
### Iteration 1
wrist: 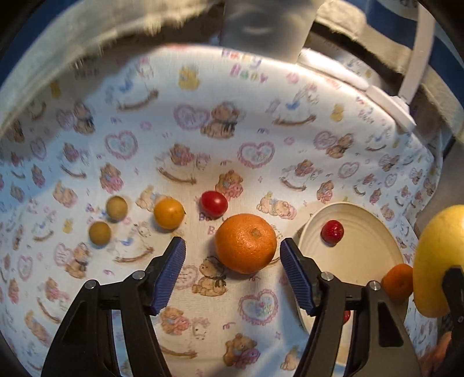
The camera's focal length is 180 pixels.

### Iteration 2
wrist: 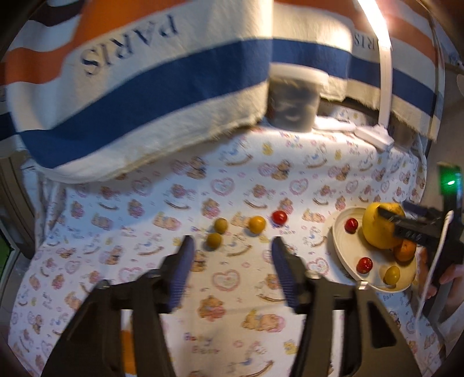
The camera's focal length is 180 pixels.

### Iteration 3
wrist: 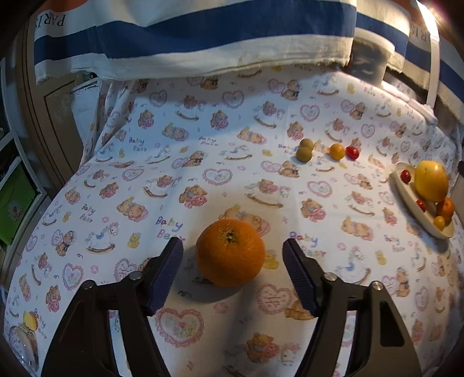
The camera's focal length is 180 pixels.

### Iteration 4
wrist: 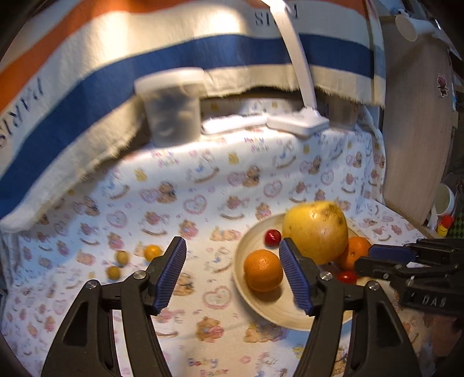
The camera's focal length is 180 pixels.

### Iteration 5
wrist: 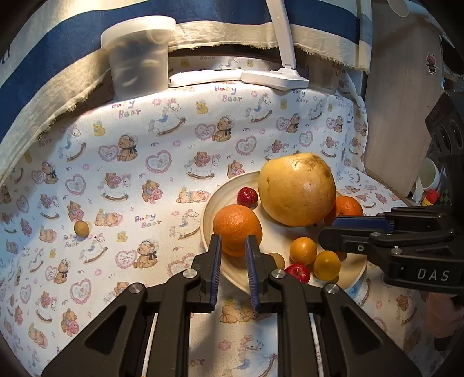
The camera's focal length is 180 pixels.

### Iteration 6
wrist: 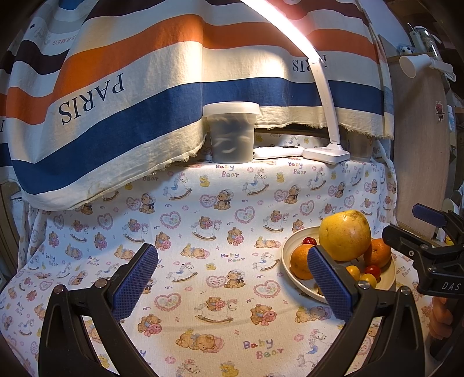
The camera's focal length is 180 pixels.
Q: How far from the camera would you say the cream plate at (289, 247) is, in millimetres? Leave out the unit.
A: 275
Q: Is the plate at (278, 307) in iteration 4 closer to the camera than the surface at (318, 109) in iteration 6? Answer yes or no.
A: Yes.
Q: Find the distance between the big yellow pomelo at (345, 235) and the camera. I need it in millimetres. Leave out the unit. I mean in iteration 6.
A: 205
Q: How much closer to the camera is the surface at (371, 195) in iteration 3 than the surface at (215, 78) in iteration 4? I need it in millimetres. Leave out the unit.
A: 42
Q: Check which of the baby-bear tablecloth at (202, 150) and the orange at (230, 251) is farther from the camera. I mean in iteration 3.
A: baby-bear tablecloth
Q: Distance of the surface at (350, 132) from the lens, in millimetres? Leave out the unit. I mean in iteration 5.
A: 349
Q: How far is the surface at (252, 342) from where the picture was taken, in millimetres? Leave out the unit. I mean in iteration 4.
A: 135
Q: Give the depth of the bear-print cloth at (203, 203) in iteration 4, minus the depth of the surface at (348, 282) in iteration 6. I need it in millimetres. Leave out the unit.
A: 209
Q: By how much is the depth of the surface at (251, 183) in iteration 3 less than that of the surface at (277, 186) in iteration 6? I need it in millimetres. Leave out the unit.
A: 101
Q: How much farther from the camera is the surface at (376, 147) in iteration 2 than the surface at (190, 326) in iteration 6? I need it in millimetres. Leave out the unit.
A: 108
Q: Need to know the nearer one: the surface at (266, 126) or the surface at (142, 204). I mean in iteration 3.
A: surface at (142, 204)
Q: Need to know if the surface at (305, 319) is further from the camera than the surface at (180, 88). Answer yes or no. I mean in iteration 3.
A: No.
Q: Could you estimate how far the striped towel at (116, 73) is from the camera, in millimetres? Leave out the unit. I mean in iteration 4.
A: 146
